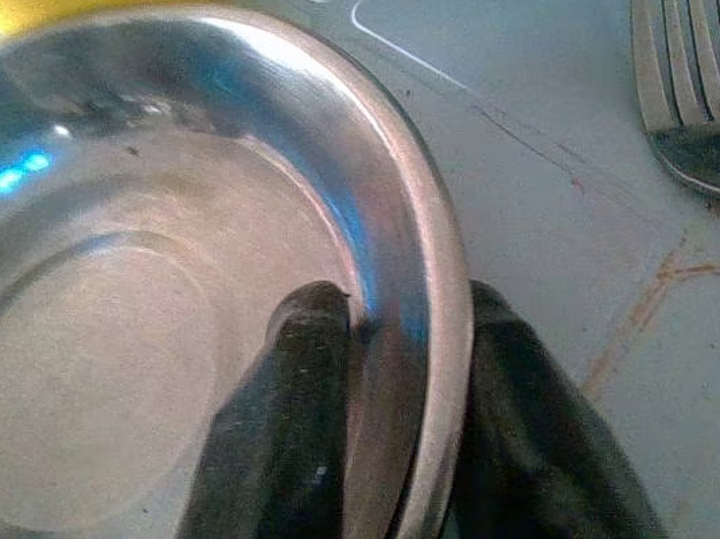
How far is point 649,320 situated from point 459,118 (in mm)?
62

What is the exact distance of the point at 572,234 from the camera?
0.112 m

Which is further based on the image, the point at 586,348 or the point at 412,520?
the point at 586,348

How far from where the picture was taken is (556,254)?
0.111 meters

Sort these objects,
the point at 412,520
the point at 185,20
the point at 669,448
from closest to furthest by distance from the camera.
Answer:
the point at 412,520 < the point at 669,448 < the point at 185,20

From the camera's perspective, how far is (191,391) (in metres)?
0.113

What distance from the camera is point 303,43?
4.07 inches

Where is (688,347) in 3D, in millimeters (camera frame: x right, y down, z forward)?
(58, 14, 99)

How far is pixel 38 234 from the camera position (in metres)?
0.136

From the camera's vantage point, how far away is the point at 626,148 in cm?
11.6

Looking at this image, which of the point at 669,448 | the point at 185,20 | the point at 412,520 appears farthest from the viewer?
the point at 185,20

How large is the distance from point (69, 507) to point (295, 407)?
0.074 m

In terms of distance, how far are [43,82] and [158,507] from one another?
107 millimetres

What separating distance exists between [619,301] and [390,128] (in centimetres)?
5.5

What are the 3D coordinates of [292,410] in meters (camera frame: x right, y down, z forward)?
(-0.008, 0.016, 0.062)

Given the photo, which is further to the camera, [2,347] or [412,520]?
[2,347]

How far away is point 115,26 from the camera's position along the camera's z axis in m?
0.124

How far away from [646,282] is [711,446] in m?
0.030

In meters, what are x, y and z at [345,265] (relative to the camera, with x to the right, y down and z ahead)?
(-0.003, -0.001, 0.113)

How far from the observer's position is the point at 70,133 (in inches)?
5.46

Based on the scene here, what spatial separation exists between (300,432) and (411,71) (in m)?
0.110

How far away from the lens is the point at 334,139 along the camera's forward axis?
0.350 feet
